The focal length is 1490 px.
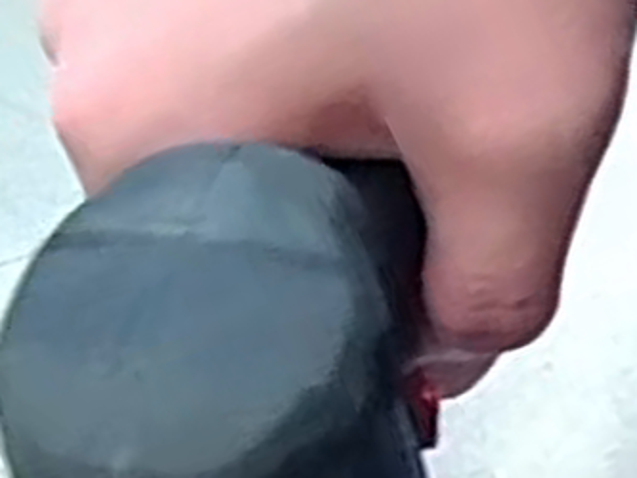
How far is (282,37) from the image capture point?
19.5cm

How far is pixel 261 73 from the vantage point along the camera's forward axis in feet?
0.648

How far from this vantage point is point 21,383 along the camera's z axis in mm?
166

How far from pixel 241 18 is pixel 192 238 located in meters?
0.036

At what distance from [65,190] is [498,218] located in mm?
437

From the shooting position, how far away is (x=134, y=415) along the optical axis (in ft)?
0.527

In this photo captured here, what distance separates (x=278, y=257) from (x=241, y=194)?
0.011 m

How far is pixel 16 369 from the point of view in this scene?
167 mm

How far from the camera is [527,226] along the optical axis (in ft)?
0.697

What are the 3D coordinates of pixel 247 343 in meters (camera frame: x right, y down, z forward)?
(-0.008, 0.012, 0.165)

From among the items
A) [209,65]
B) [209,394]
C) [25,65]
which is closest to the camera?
[209,394]

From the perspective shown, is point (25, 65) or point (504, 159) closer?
point (504, 159)

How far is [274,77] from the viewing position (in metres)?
0.198

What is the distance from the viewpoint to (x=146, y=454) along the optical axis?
0.158 metres

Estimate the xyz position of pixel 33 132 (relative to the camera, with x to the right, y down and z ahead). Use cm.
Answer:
(-12.6, -4.7, 65.3)

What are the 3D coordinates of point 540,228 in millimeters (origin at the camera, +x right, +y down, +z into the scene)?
(31, -2, 213)

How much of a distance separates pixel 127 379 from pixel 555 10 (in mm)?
77

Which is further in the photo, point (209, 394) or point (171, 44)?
point (171, 44)

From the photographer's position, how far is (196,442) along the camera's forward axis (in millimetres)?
159

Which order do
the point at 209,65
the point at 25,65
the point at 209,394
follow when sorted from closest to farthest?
1. the point at 209,394
2. the point at 209,65
3. the point at 25,65

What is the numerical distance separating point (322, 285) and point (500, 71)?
4.5 centimetres

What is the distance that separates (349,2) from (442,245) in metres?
0.044
